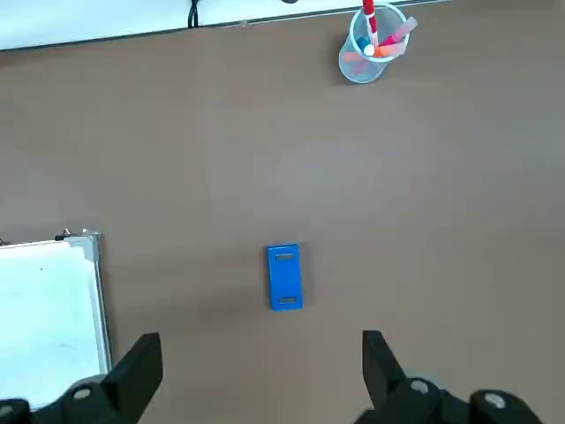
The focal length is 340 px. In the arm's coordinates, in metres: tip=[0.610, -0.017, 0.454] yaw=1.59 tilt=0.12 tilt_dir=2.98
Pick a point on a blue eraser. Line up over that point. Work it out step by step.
Blue eraser: pixel (283, 256)
Going straight down, the gripper lands at: (274, 248)
Gap right in the image ≈ 0.015 m
Gap up in the image ≈ -0.013 m
Image right, in the arm's axes = (cos(yaw), sin(yaw)) = (cos(1.59), sin(1.59)) = (-0.019, 1.000)
Image up, in the arm's axes = (-sin(yaw), cos(yaw)) = (-1.000, -0.019)
Move = gap right × image right + gap up × image up = 0.015 × (-0.019, 1.000) + (-0.013) × (-1.000, -0.019) = (0.013, 0.015) m
Goal = tip + move = (0.610, -0.017) + (0.013, 0.015) = (0.623, -0.002) m
Length of the move = √(0.013² + 0.015²) = 0.01985 m
Lined up before moving (within 0.02 m)? 0.01985 < 0.02, so yes
